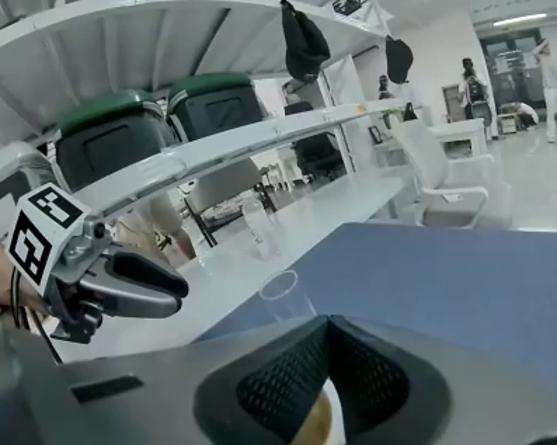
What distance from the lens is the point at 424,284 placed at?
12.23 inches

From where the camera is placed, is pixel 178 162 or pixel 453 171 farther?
pixel 453 171

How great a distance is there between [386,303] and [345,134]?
1.569 m

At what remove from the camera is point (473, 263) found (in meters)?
0.281

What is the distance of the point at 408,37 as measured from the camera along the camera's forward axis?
2.969 m

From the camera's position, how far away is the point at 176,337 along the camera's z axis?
0.565 m

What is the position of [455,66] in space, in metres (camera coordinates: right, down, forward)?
(3.334, -3.197, 2.696)

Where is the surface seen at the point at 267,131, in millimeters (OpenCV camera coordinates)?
(-36, -240, 548)

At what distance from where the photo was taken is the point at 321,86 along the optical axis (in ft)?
4.895

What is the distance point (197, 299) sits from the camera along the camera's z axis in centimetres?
66.7

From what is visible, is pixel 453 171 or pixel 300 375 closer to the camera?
pixel 300 375

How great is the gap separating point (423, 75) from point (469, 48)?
44.97 inches

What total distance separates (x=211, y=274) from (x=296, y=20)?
0.903 m

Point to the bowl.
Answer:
[309, 433]

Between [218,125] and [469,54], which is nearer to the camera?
[218,125]

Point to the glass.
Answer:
(279, 287)

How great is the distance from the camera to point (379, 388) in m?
0.060

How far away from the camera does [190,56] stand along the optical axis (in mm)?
759

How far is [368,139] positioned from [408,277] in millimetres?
1491
